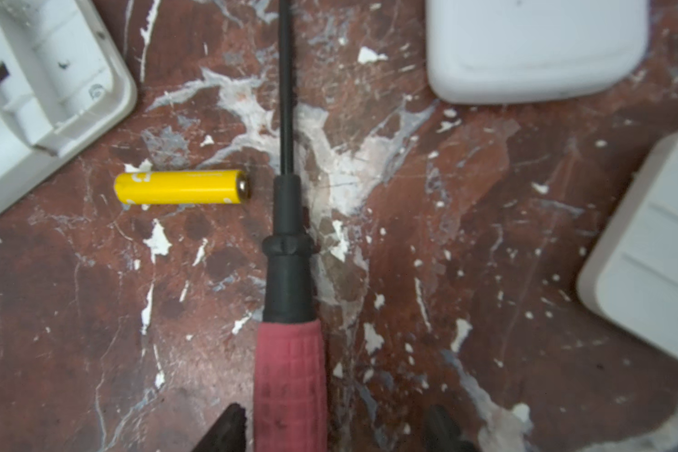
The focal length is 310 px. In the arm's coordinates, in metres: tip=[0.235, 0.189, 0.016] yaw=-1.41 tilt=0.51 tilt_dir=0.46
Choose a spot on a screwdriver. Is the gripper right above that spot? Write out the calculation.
Screwdriver: at (288, 364)
Spot straight below the gripper: (327, 419)
Gap right in the image ≈ -0.009 m
Gap up in the image ≈ 0.019 m
Image right, in the arm's axes = (cos(yaw), sin(yaw)) = (cos(-1.41), sin(-1.41)) = (0.160, -0.987)
Image up, in the arm's axes = (-sin(yaw), cos(yaw)) = (0.987, 0.160)
Move = gap right × image right + gap up × image up = -0.009 × (0.160, -0.987) + 0.019 × (0.987, 0.160) = (0.017, 0.012) m
New position = tip + move = (0.235, 0.189) + (0.017, 0.012) = (0.252, 0.201) m
Distance to move = √(0.017² + 0.012²) = 0.021 m
Lined up (within 0.02 m)? 0.021 ≥ 0.02, so no
